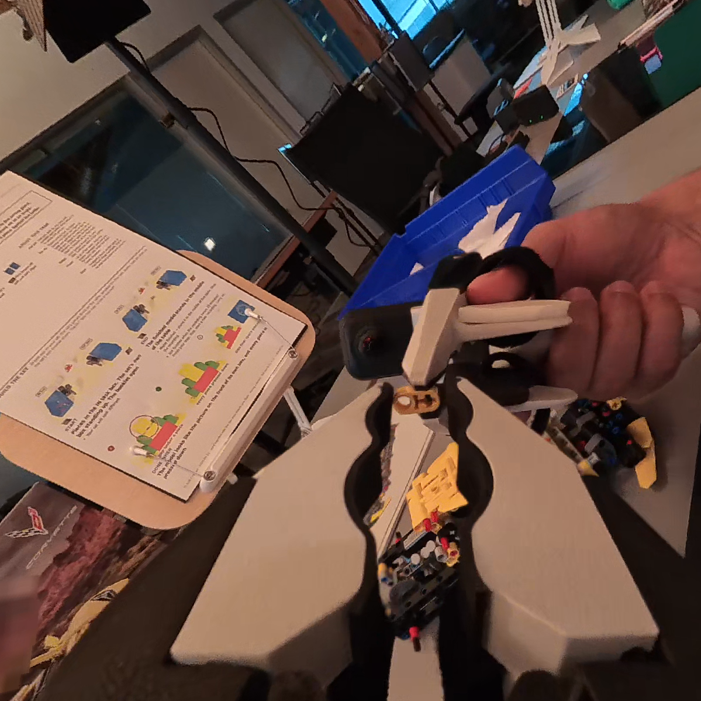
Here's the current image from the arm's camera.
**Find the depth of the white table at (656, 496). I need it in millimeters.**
249

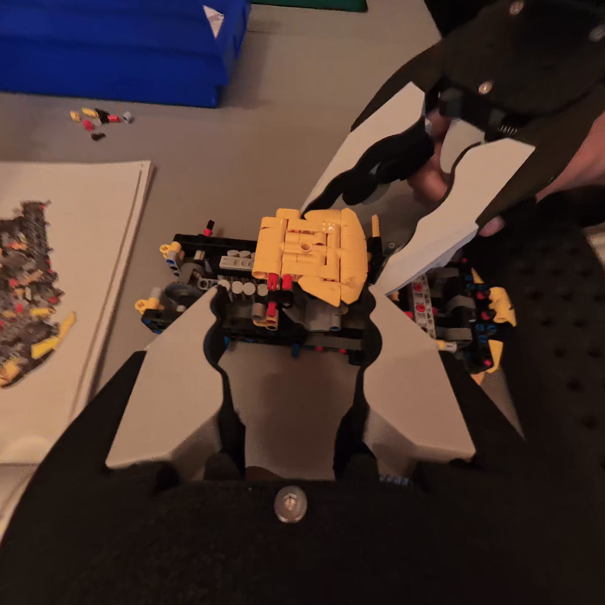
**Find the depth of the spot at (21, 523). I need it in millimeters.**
48

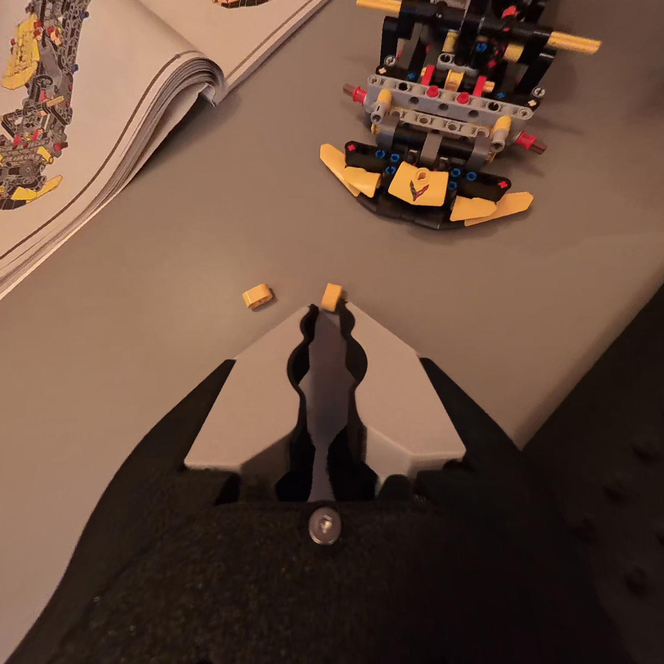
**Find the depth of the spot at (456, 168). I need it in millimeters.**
143

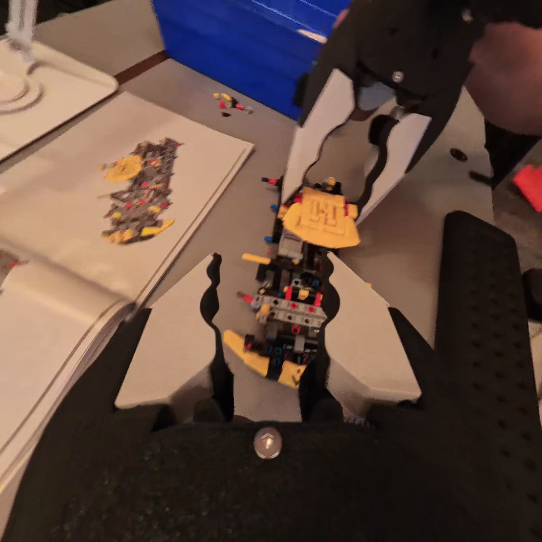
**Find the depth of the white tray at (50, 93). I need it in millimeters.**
307

